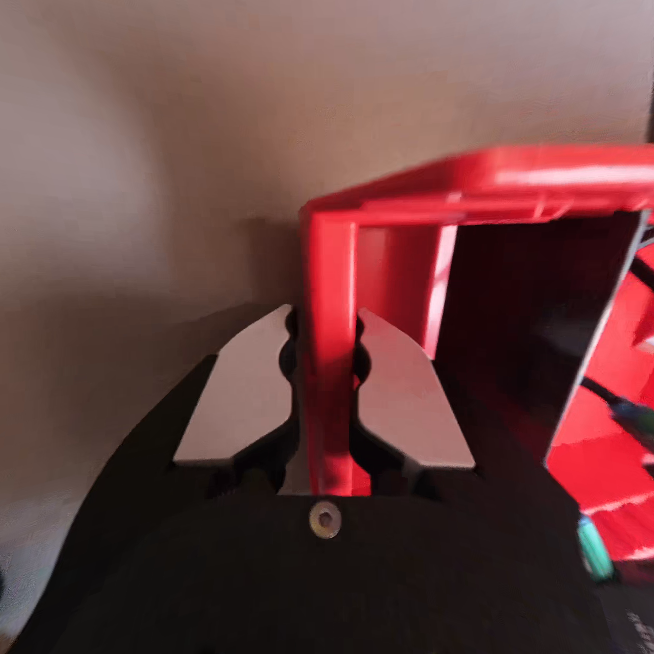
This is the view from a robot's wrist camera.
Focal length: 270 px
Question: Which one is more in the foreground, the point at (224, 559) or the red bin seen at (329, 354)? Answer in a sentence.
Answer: The point at (224, 559) is nearer.

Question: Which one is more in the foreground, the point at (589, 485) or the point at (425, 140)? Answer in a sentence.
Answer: The point at (425, 140) is nearer.

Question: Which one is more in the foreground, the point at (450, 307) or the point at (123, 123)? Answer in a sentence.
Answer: The point at (123, 123) is nearer.

